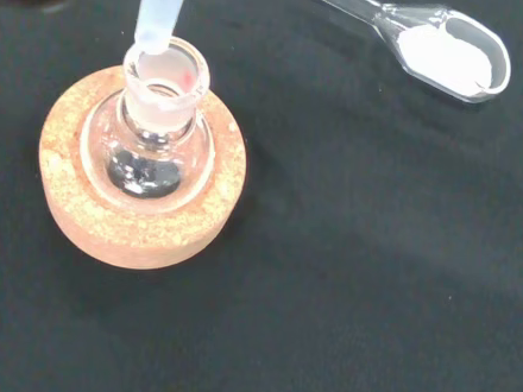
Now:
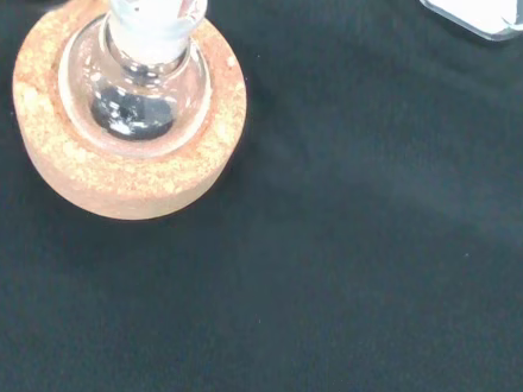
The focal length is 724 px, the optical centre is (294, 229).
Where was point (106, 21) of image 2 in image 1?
[122, 96]
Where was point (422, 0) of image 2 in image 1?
[405, 68]
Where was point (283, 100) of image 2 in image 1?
[279, 159]
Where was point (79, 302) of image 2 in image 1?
[94, 345]
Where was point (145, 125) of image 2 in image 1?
[156, 184]
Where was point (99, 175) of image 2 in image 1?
[115, 230]
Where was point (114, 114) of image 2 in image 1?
[129, 176]
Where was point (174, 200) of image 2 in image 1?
[181, 251]
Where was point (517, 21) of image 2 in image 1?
[491, 85]
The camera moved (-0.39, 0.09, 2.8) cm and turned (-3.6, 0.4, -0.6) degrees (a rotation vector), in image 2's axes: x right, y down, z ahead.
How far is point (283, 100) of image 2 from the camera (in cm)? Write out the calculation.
In image 1: (279, 159)
Lens distortion: small
Corrected for the turn = (279, 159) rotated by (3.6, -0.4, 0.6) degrees = (275, 113)
Shift in y = 113 - 100 = 13 px
Pixels from centre = 113 - 229 = -116 px
Depth = (focal length * move down - pixels from centre * move ahead) / shift = (724 * 0.09 - (-116) * 2.8) / 13 = (65.16 - (-324.8)) / 13 = 389.96 / 13 = 30.0 cm
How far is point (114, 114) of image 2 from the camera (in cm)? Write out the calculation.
In image 1: (129, 176)
Lens distortion: small
Corrected for the turn = (129, 176) rotated by (3.6, -0.4, 0.6) degrees = (123, 128)
Shift in y = 128 - 114 = 14 px
Pixels from centre = 128 - 229 = -101 px
Depth = (focal length * move down - pixels from centre * move ahead) / shift = (724 * 0.09 - (-101) * 2.8) / 14 = (65.16 - (-282.8)) / 14 = 347.96 / 14 = 24.9 cm
